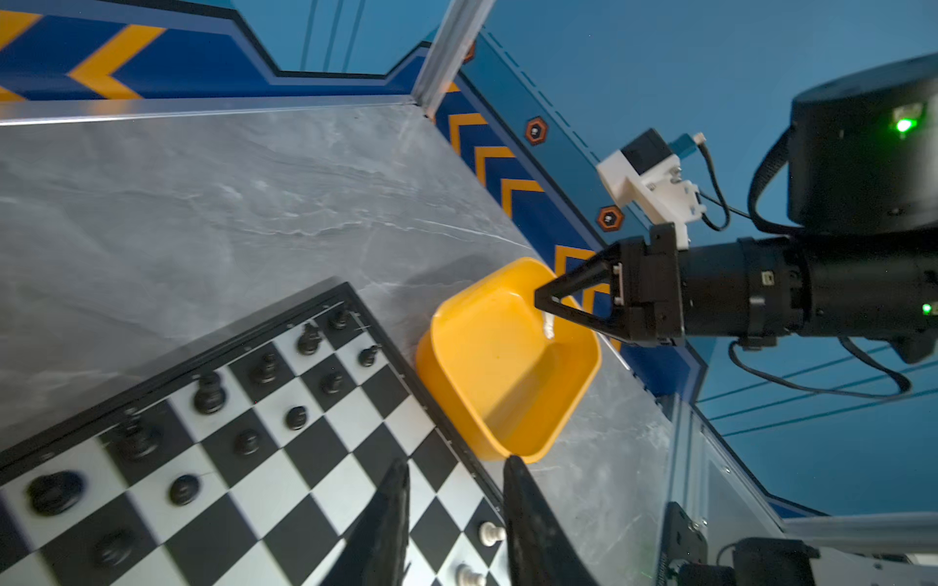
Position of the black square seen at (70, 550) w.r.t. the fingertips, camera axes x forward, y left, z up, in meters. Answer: [0.075, 0.199, -0.077]
